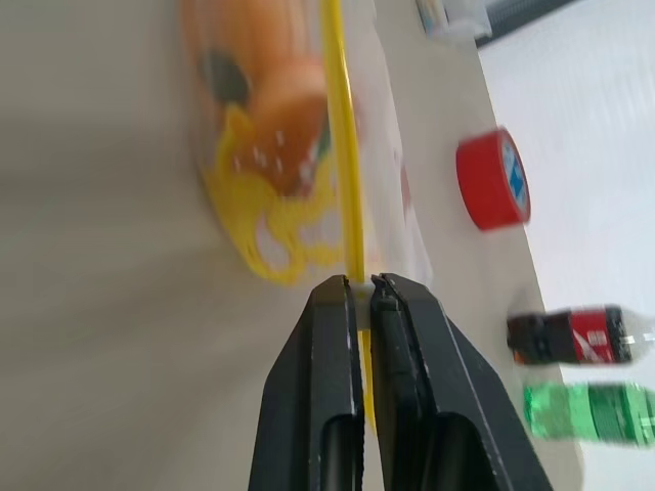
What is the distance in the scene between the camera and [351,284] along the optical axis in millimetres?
90

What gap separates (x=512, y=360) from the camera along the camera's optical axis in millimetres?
459

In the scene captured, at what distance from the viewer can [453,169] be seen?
438mm

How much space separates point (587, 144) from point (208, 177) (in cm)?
75.6

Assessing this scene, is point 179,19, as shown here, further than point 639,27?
No

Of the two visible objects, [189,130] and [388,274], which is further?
[189,130]

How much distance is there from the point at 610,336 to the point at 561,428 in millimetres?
116

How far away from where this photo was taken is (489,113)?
24.22 inches

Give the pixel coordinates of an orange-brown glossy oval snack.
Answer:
[274,107]

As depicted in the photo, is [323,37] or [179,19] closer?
[323,37]

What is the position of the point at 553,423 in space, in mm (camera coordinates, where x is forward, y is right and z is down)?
(432, 253, 195)

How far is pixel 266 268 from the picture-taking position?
0.165 metres

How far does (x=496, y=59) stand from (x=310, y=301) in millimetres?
842

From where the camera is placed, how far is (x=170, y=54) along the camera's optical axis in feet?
0.531

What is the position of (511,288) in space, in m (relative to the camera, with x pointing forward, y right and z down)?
(0.514, 0.245, 0.056)

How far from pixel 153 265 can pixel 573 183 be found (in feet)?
2.554

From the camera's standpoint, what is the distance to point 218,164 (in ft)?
0.521

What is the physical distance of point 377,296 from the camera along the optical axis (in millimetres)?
85
